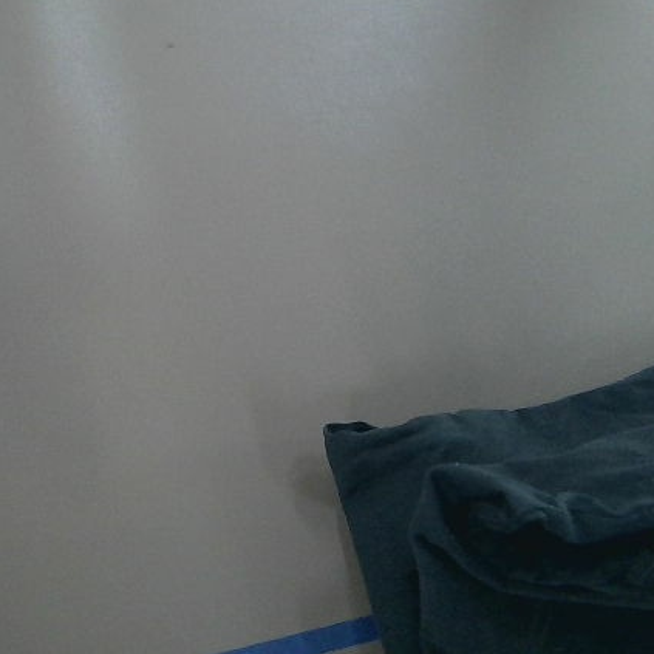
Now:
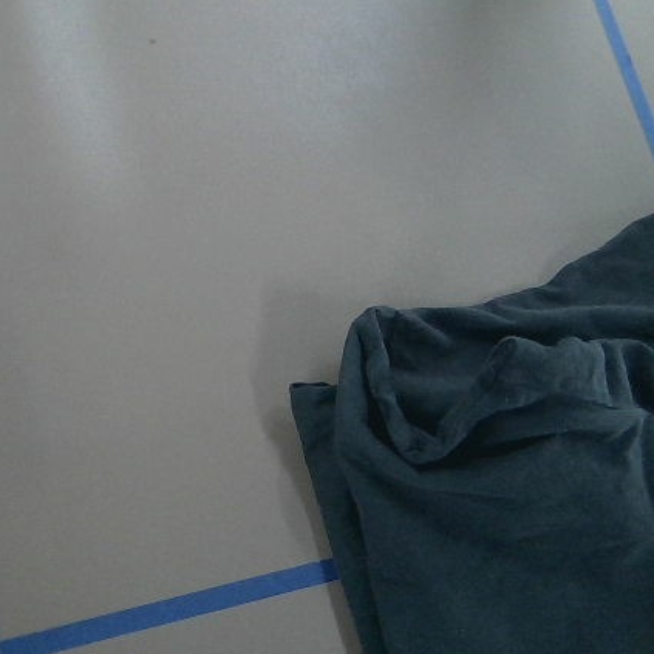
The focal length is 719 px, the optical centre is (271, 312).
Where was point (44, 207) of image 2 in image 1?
[53, 229]
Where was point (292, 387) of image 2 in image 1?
[328, 429]
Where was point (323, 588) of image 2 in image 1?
[358, 650]
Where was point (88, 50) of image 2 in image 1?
[101, 56]
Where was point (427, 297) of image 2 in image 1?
[472, 323]
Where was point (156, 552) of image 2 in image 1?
[175, 610]
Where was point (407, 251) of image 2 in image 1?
[450, 272]
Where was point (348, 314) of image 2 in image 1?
[385, 343]
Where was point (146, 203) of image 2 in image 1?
[163, 222]
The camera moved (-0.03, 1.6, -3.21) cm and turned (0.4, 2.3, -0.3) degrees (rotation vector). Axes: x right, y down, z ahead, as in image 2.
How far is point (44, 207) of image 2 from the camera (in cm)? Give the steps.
Match in image 1: (53, 229)
Lens distortion: small
Corrected for the turn = (53, 229) rotated by (-0.4, -2.3, 0.3) degrees = (22, 232)
Parallax in y = 232 - 207 = 25 px
Pixels from centre = 232 - 312 = -80 px
Depth = (focal length * move down - pixels from centre * move ahead) / parallax = (719 * 1.6 - (-80) * (-3.21)) / 25 = (1150.4 - 256.8) / 25 = 893.6 / 25 = 35.7 cm
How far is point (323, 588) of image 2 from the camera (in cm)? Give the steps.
Match in image 1: (358, 650)
Lens distortion: small
Corrected for the turn = (358, 650) rotated by (-0.4, -2.3, 0.3) degrees = (327, 655)
Parallax in y = 655 - 588 = 67 px
Pixels from centre = 655 - 312 = 343 px
Depth = (focal length * move down - pixels from centre * move ahead) / parallax = (719 * 1.6 - 343 * (-3.21)) / 67 = (1150.4 - (-1101.03)) / 67 = 2251.43 / 67 = 33.6 cm
